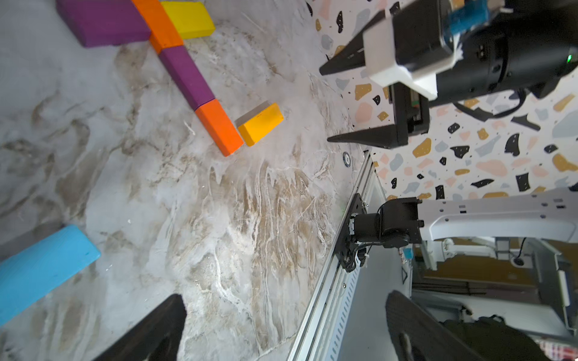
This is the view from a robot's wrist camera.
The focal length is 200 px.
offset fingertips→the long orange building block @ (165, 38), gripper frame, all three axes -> left: 12.5 centimetres, up: 12.3 centimetres, forward: 19.4 centimetres
